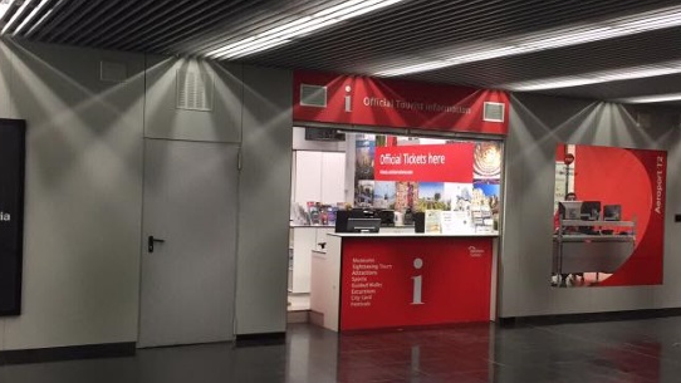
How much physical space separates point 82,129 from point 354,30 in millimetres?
2872

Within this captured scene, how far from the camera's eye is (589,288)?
35.0 ft

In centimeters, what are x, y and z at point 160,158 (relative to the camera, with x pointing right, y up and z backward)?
(-183, 33, -779)

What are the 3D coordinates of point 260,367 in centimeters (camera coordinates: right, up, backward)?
(-73, -161, -711)

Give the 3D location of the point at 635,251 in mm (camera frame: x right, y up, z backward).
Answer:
(4231, -865, -11239)

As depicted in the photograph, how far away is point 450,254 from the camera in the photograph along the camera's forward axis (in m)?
9.64

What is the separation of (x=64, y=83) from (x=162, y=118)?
101cm

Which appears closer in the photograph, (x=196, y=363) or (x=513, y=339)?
(x=196, y=363)

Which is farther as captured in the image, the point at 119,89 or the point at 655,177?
the point at 655,177

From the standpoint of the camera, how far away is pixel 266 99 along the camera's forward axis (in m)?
8.33

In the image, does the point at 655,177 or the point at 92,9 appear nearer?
the point at 92,9

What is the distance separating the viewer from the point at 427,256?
31.1 feet

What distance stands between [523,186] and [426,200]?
7.88ft

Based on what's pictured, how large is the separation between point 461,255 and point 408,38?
3848mm

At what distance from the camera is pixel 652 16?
18.6 ft

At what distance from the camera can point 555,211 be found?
11016mm

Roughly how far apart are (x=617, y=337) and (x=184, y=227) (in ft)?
17.4

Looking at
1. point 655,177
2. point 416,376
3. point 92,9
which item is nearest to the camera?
point 92,9

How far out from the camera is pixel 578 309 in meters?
10.6

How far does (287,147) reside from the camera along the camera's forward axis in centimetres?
849

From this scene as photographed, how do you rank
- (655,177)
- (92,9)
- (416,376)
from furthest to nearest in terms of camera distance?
1. (655,177)
2. (416,376)
3. (92,9)

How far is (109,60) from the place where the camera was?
7.47 m

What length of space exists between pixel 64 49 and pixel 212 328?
3.18 metres
